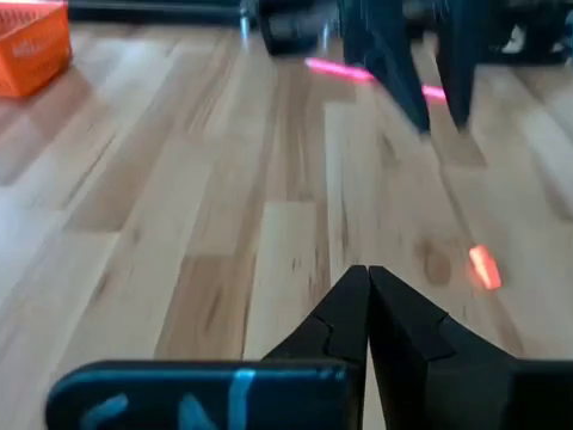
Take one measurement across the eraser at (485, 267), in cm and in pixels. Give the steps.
Actual span ≈ 2.8 cm
Edges: (475, 247), (496, 288)
Span in the image = √((496 − 475)² + (288 − 247)²) = 46 px
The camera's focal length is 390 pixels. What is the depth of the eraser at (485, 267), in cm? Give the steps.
Depth = focal length × actual span / span in the image = 390 × 2.8 / 46 = 23.7 cm
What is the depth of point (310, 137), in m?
0.335
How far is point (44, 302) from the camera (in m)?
0.209
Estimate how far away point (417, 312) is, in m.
0.075
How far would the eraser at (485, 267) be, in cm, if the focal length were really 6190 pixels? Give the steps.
Depth = focal length × actual span / span in the image = 6190 × 2.8 / 46 = 376.8 cm
